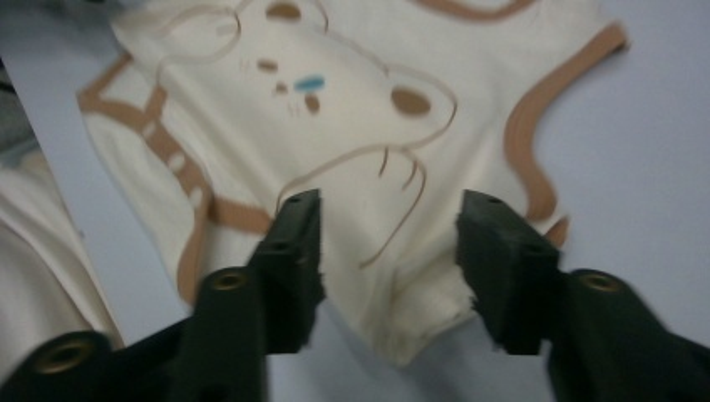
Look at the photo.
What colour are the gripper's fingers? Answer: The gripper's fingers are black.
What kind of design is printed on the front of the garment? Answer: A cartoon animal
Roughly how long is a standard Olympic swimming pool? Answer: A standard Olympic swimming pool is 50 metres long.
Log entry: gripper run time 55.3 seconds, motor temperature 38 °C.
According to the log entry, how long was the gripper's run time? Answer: 55.3 seconds
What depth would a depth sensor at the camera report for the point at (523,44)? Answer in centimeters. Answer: 20.3
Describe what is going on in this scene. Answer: A small cream garment with brown edging and a cartoon animal design lies spread out on a pale surface. Two dark gripper fingers reach in from the bottom of the view, and more cream fabric is visible at the left edge.
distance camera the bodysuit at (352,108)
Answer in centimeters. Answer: 18.9
